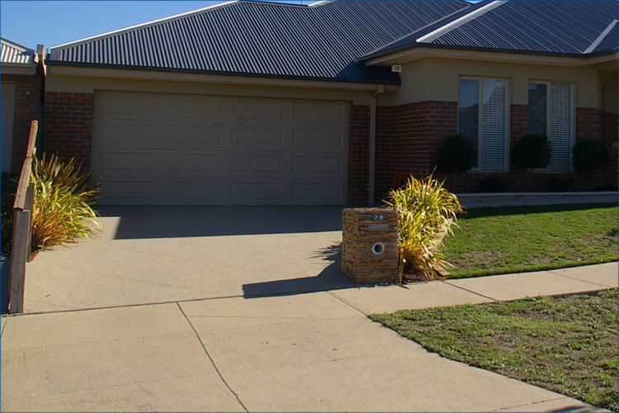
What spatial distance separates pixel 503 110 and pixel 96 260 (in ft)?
31.9

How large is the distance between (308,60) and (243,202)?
362 cm

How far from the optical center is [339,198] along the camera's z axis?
1537 centimetres

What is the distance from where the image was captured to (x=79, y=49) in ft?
44.9

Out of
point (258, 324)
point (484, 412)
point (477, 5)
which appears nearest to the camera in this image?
point (484, 412)

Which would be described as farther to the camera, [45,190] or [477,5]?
[477,5]

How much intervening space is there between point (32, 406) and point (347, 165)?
453 inches

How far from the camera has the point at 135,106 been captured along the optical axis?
13.9m

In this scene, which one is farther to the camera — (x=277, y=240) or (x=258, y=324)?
(x=277, y=240)

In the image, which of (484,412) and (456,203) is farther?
(456,203)

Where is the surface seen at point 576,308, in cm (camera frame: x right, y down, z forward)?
(286, 109, 697)

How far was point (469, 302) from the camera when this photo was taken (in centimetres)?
723

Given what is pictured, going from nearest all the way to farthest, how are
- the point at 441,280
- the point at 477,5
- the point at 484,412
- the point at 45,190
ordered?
the point at 484,412 < the point at 441,280 < the point at 45,190 < the point at 477,5

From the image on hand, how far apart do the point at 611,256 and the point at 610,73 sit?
7.91 m

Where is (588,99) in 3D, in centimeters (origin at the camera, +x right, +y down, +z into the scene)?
(648, -248, 1509)

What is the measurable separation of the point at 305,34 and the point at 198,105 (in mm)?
4097

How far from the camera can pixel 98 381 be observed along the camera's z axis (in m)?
4.89

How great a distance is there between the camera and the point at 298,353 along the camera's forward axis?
18.4 feet

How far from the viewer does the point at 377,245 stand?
27.1 feet

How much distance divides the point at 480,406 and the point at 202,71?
34.6 ft

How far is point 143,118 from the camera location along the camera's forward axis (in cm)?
1399

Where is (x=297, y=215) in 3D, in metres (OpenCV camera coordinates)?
(-0.25, 0.18, 13.43)

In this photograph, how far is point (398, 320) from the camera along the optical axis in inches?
256
